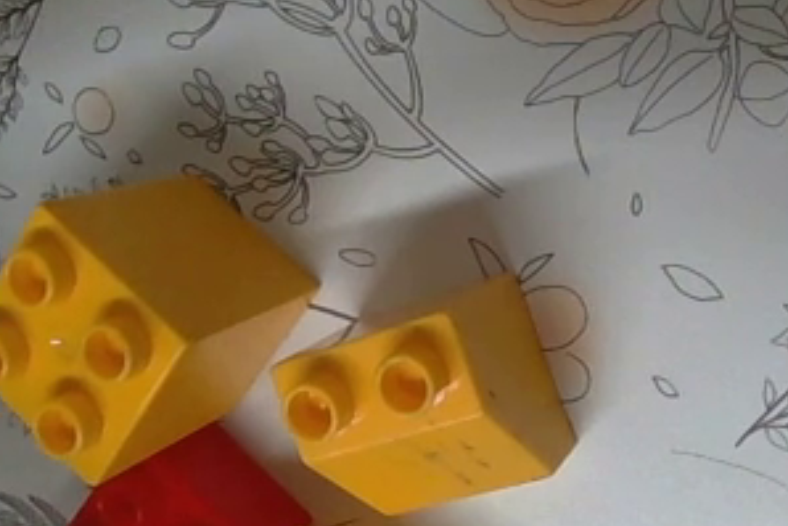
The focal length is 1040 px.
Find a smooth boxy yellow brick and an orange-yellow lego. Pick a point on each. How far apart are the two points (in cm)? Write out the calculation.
Smooth boxy yellow brick: at (141, 302), depth ≈ 14.8 cm
Orange-yellow lego: at (434, 408), depth ≈ 14.7 cm
Difference in the image plane ≈ 4.5 cm
Depth difference = 14.8 - 14.7 = 0.1 cm
Distance = √(difference in the image plane² + depth difference²) = √(4.5² + 0.1²) = 4.5 cm
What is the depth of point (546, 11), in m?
0.16
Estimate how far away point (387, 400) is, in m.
0.14
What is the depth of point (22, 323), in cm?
15.4
